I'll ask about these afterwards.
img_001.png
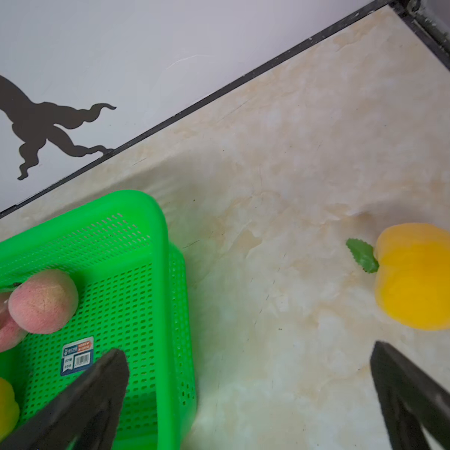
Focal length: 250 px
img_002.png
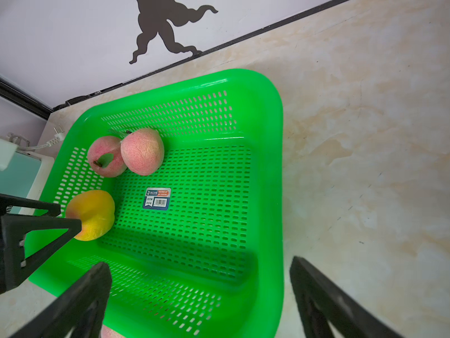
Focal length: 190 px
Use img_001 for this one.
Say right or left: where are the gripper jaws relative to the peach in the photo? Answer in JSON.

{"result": "right"}

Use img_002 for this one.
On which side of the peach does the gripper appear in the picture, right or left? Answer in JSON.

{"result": "right"}

